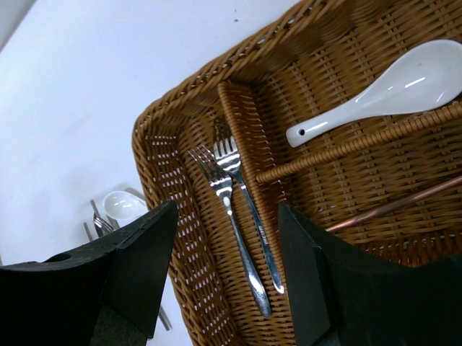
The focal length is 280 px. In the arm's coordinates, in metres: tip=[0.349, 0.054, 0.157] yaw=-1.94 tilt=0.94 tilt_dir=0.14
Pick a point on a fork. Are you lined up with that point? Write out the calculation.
Fork: pixel (220, 182)
Going straight down, the gripper lands at: (311, 181)
Offset right in the image ≈ -0.094 m
Offset up in the image ≈ -0.006 m
Image right, in the arm's axes = (cos(yaw), sin(yaw)) = (cos(-1.94), sin(-1.94)) = (-0.361, -0.933)
Image up, in the arm's axes = (-sin(yaw), cos(yaw)) = (0.933, -0.361)
Move = offset right * image right + offset up * image up = -0.094 * (-0.361, -0.933) + (-0.006) * (0.933, -0.361) = (0.028, 0.090) m
Target = tip + move = (0.349, 0.054) + (0.028, 0.090) = (0.377, 0.144) m
Length of the move = sqrt(0.028^2 + 0.090^2) = 0.094 m
Lined up (within 0.02 m)? 0.094 >= 0.02, so no
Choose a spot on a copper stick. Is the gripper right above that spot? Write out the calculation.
Copper stick: pixel (387, 208)
Going straight down, the gripper lands at: (311, 181)
Offset right in the image ≈ 0.063 m
Offset up in the image ≈ -0.016 m
Image right, in the arm's axes = (cos(yaw), sin(yaw)) = (cos(-1.94), sin(-1.94)) = (-0.361, -0.933)
Image up, in the arm's axes = (-sin(yaw), cos(yaw)) = (0.933, -0.361)
Move = offset right * image right + offset up * image up = 0.063 * (-0.361, -0.933) + (-0.016) * (0.933, -0.361) = (-0.038, -0.053) m
Target = tip + move = (0.349, 0.054) + (-0.038, -0.053) = (0.311, 0.001) m
Length of the move = sqrt((-0.038)^2 + (-0.053)^2) = 0.065 m
Lined up (within 0.02 m)? 0.065 >= 0.02, so no
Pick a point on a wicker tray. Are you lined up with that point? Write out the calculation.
Wicker tray: pixel (318, 55)
Going straight down, the gripper lands at: (311, 181)
Offset right in the image ≈ 0.006 m
Offset up in the image ≈ 0.109 m
Image right, in the arm's axes = (cos(yaw), sin(yaw)) = (cos(-1.94), sin(-1.94)) = (-0.361, -0.933)
Image up, in the arm's axes = (-sin(yaw), cos(yaw)) = (0.933, -0.361)
Move = offset right * image right + offset up * image up = 0.006 * (-0.361, -0.933) + 0.109 * (0.933, -0.361) = (0.100, -0.045) m
Target = tip + move = (0.349, 0.054) + (0.100, -0.045) = (0.449, 0.009) m
Length of the move = sqrt(0.100^2 + (-0.045)^2) = 0.110 m
Lined up (within 0.02 m)? 0.110 >= 0.02, so no
